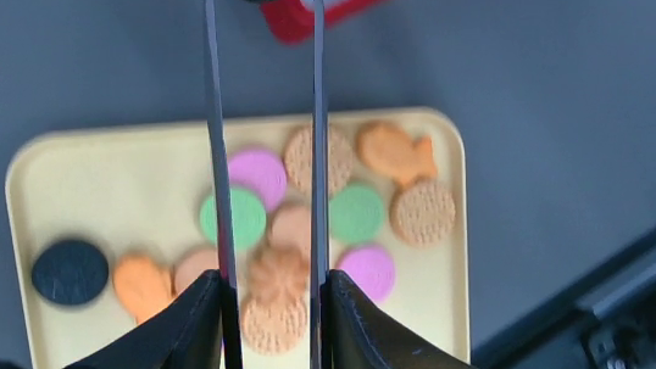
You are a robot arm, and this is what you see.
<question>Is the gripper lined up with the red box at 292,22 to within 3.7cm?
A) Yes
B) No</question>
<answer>A</answer>
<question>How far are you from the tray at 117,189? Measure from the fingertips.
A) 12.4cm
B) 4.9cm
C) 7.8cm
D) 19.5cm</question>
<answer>D</answer>
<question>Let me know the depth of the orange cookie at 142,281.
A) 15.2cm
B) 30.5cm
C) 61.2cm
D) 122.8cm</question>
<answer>B</answer>
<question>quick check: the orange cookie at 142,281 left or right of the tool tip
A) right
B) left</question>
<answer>B</answer>
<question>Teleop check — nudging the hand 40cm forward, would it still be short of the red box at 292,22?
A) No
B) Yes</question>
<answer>A</answer>
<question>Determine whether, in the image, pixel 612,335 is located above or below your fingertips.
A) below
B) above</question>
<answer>A</answer>
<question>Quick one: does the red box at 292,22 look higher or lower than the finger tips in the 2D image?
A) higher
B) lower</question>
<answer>A</answer>
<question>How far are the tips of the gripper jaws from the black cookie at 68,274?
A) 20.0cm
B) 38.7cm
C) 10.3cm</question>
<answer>A</answer>
